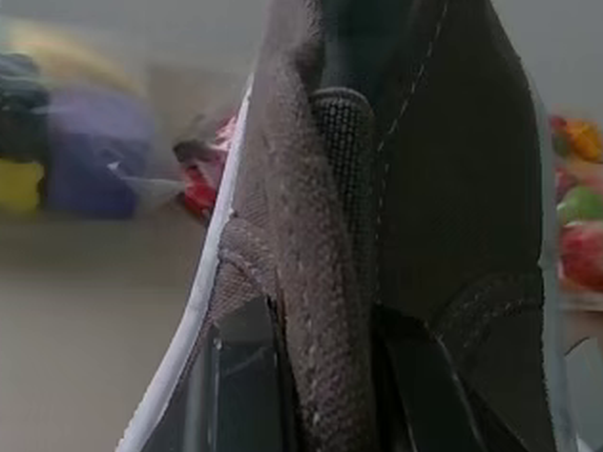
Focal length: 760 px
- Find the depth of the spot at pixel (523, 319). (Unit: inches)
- 4.6 in
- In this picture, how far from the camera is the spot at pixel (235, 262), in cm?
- 10.3 cm
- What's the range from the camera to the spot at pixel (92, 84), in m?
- 0.409 m
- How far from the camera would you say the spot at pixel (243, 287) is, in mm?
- 99 mm
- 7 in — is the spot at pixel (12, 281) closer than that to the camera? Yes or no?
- no
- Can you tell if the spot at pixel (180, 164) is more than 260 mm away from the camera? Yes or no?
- yes
